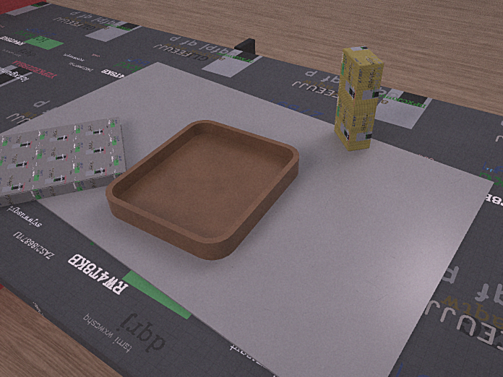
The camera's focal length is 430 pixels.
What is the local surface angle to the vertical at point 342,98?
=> 0 deg
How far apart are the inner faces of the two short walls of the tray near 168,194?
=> 19.7 cm
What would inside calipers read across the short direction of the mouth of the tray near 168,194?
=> 17.1 cm
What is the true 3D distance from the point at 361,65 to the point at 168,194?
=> 30.2 cm
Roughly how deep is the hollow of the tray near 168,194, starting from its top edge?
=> 2.0 cm
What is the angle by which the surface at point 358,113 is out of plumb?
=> 0 deg
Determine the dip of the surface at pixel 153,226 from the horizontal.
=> 90 deg
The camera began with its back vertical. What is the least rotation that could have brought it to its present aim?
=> 40 deg
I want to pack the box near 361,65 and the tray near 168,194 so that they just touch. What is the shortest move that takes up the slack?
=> 8.5 cm
